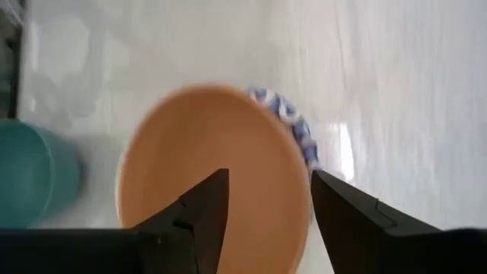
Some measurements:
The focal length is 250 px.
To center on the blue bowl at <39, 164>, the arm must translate left.
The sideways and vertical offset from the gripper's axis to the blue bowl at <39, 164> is 12.8 inches to the left and 4.5 inches down.
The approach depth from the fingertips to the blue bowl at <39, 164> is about 9.4 inches.
